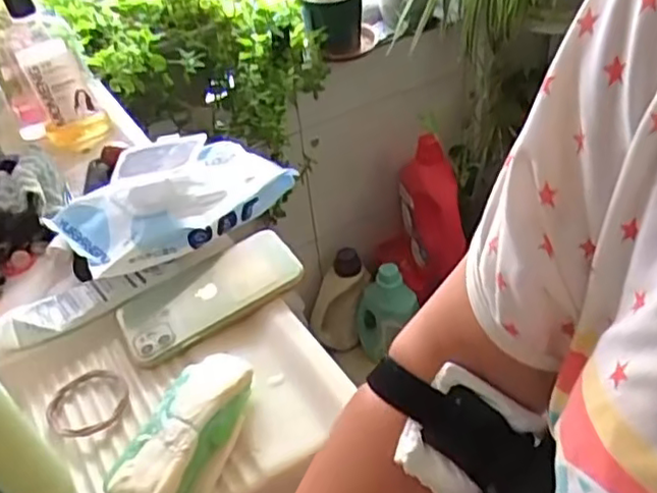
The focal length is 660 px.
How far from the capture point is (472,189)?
1.867 meters

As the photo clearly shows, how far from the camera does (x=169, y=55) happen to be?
1100mm

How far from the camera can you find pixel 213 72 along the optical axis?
1206 mm

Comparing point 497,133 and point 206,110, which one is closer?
point 206,110

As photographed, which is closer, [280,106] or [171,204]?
[171,204]

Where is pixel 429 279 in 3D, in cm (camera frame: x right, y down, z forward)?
(26.6, 8.7, 173.4)

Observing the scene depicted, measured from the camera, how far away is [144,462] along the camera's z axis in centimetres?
42.3

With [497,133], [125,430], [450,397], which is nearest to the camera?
[450,397]

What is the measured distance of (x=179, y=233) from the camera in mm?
585

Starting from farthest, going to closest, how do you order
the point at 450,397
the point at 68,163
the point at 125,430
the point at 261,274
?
the point at 68,163 → the point at 261,274 → the point at 125,430 → the point at 450,397

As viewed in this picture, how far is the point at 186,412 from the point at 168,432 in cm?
1.7

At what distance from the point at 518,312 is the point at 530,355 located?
0.104 ft

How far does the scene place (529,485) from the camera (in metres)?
0.346

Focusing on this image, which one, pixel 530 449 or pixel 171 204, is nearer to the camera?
pixel 530 449

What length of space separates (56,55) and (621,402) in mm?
728

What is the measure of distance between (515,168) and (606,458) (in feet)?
0.390

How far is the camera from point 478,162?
5.421 feet

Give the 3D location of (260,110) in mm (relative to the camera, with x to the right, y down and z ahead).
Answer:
(-129, -258, 1263)

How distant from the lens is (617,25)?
0.238 m

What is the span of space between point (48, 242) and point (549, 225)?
1.706 ft

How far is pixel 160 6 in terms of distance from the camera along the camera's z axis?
3.678 feet

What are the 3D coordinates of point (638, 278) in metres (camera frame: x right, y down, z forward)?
(0.116, 0.012, 0.242)

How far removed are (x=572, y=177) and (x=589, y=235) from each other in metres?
0.025
